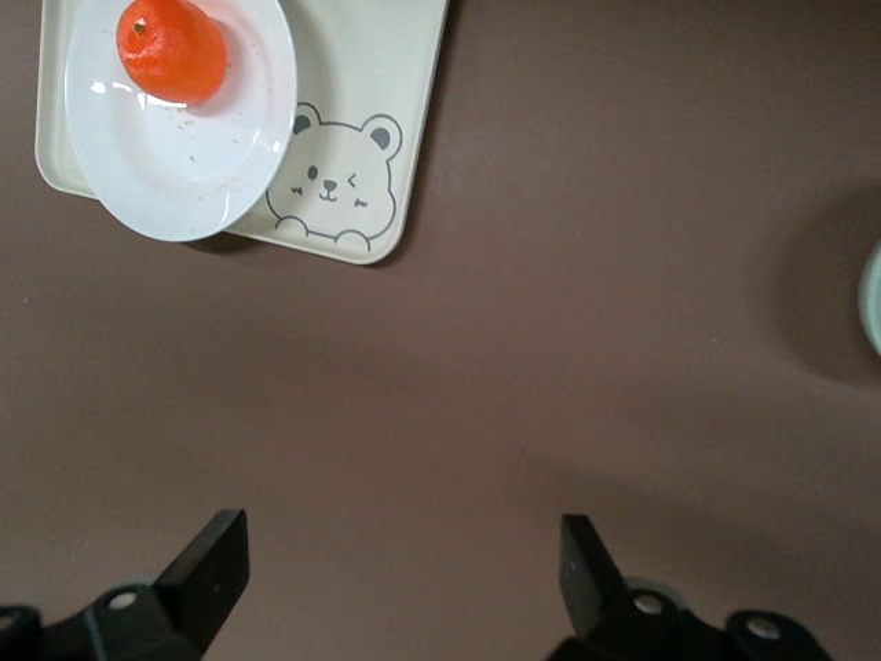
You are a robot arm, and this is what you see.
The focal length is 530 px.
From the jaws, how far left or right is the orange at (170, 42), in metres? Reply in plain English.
The off-center distance of the orange at (170, 42) from the gripper centerline is 0.18 m left.
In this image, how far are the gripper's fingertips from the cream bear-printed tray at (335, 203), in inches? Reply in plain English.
The gap from the gripper tips to the cream bear-printed tray at (335, 203) is around 12 in.
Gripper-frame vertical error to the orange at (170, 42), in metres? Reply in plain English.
For the arm to point straight at the orange at (170, 42), its up/down shift in the tool frame is 0.24 m up.
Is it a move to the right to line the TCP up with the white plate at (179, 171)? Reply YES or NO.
NO.
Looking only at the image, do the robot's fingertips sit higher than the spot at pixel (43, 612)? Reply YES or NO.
YES.
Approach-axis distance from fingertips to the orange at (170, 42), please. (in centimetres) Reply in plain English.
The approach depth from the fingertips to the orange at (170, 42) is about 25 cm.
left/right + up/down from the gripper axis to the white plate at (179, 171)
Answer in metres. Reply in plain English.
The alignment correction needed for the white plate at (179, 171) in the gripper frame is 0.21 m left and 0.16 m up.
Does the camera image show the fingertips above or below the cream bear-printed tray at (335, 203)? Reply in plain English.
The fingertips appear below the cream bear-printed tray at (335, 203) in the camera image.
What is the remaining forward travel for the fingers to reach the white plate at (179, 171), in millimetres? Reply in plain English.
Counting only the direction the gripper points, the white plate at (179, 171) is ahead of the jaw tips by 305 mm.
